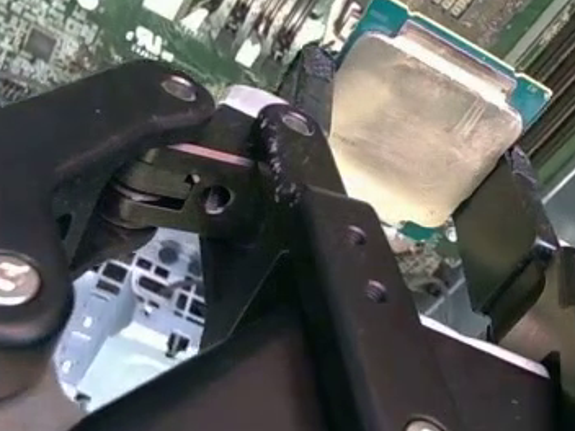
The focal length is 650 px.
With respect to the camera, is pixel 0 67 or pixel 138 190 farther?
pixel 0 67

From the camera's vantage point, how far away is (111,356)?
0.268m

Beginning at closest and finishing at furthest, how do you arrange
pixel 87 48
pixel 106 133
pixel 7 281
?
pixel 7 281, pixel 106 133, pixel 87 48

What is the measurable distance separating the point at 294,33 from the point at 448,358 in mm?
197

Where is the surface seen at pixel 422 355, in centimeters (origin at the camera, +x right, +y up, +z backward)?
(1.5, -1.6, -7.2)

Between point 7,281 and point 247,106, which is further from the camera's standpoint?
point 247,106

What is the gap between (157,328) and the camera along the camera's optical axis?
0.851 feet

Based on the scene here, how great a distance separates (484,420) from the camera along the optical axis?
0.078 m

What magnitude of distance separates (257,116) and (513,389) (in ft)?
0.203

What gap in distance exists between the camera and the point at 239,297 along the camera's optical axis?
0.330ft

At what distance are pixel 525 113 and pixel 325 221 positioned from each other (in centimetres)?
7.2

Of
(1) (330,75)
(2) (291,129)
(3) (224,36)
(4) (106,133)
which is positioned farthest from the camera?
(3) (224,36)

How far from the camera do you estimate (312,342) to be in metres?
0.076

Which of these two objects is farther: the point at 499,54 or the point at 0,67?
the point at 0,67

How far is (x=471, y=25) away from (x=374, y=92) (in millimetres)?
130

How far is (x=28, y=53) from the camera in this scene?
0.280m

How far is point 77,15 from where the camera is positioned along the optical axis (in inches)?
10.50

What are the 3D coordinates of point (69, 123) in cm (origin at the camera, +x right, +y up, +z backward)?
(-2.8, 1.2, -8.8)

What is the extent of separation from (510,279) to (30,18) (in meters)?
0.227

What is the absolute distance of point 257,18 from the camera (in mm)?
253

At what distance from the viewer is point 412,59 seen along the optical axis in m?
0.129

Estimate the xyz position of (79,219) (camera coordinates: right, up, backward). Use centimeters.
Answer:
(-2.8, 0.0, -9.2)
